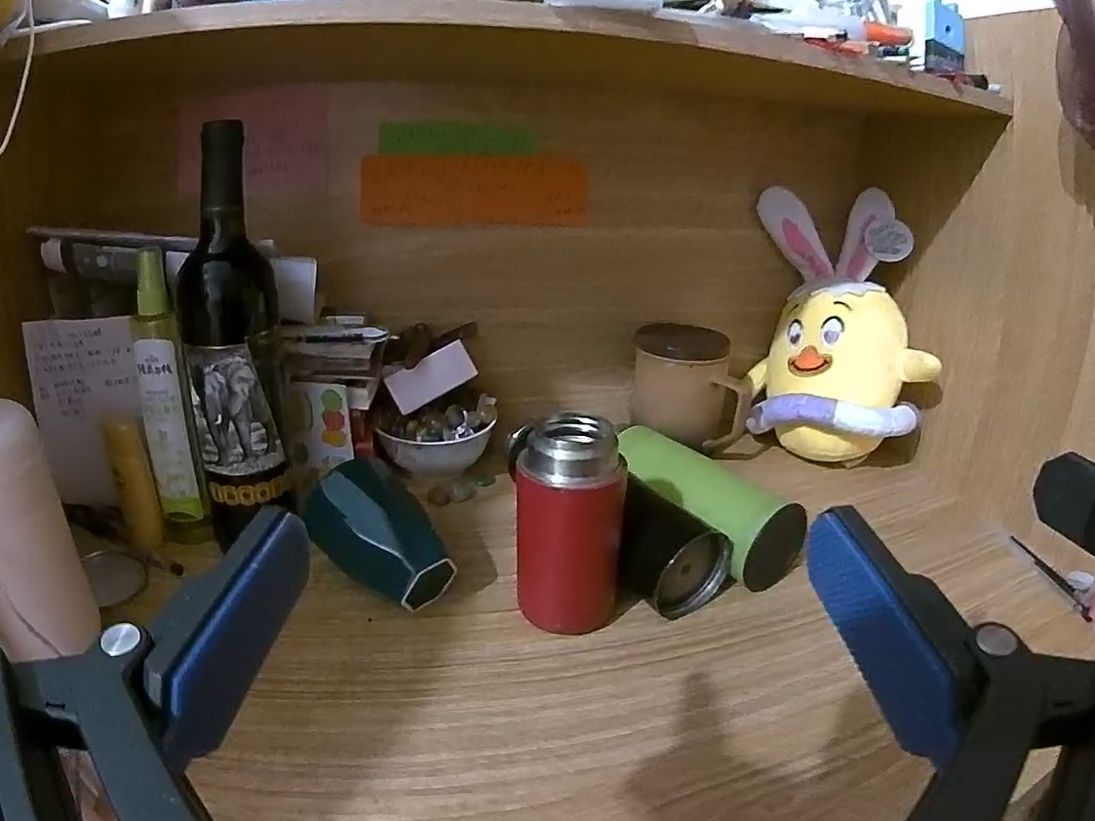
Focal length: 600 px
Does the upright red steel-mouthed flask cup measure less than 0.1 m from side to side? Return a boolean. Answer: True
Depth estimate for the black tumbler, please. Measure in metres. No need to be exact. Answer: 0.33 m.
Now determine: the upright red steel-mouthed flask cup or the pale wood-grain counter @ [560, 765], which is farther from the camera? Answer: The upright red steel-mouthed flask cup.
